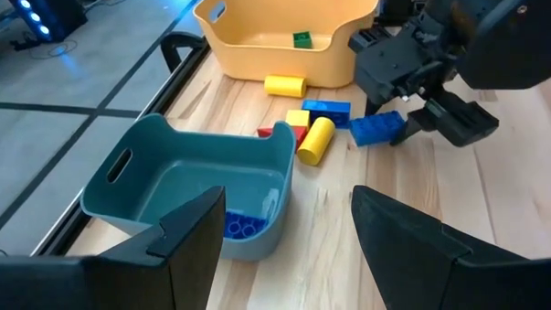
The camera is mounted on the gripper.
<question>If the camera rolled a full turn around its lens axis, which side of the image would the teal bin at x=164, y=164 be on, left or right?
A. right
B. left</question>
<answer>B</answer>
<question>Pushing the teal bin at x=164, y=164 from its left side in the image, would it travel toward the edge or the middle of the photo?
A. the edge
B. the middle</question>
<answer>B</answer>
